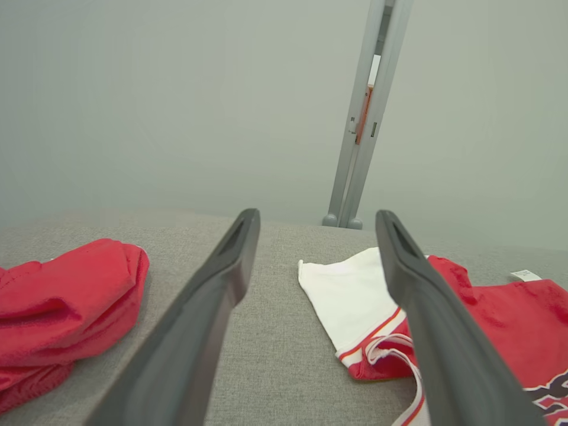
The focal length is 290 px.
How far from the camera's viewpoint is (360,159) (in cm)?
71.2

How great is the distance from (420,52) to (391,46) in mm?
65

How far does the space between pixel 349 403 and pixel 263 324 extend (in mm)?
96

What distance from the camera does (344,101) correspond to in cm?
65.4

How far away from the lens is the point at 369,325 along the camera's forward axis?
0.879 feet

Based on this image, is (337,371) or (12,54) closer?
(337,371)

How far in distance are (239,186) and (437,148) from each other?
0.509m

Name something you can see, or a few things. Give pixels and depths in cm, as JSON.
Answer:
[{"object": "red garment", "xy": [29, 302], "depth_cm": 18.4}, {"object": "jersey", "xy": [520, 319], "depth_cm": 30.0}]

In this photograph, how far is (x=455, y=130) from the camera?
26.34 inches

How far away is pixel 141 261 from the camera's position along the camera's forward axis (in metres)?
0.289

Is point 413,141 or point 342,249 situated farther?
point 413,141

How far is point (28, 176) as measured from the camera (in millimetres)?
733

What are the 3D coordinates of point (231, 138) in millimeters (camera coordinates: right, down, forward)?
(-123, -178, 693)

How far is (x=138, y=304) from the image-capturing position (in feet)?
0.835

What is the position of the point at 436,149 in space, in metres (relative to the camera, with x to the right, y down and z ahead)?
(0.383, -0.158, 0.692)

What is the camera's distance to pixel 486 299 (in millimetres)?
315

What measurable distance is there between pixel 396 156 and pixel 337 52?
281 millimetres

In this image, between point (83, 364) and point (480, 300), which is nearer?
point (83, 364)
